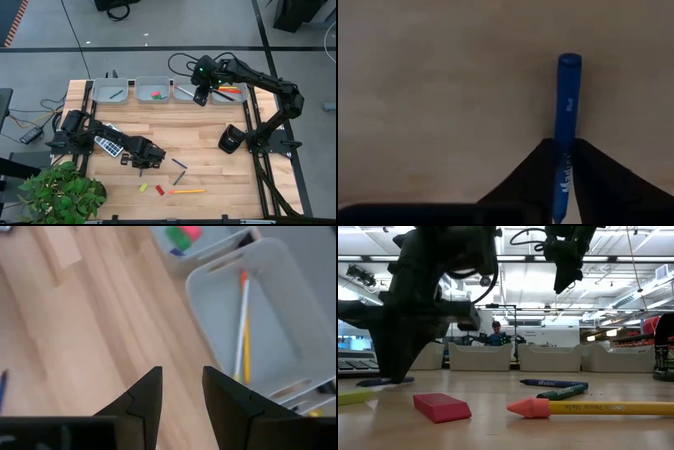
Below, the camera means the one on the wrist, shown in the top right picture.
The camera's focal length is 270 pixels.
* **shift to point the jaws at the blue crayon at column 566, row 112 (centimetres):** 0.1 left, then 2.1 up
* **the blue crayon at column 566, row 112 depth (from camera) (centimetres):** 9.5
